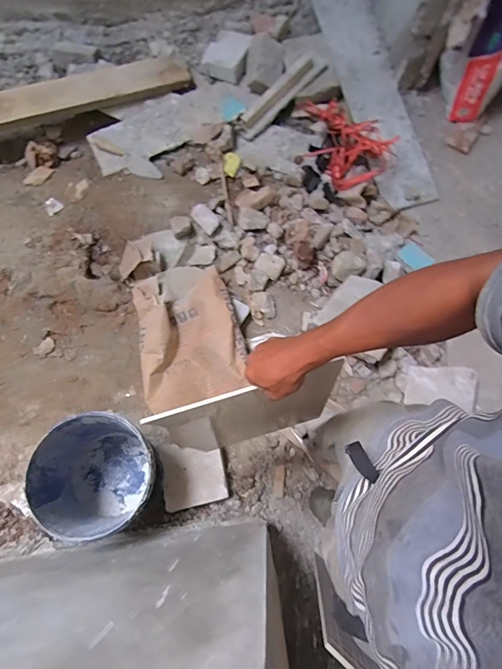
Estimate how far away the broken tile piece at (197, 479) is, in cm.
126.1
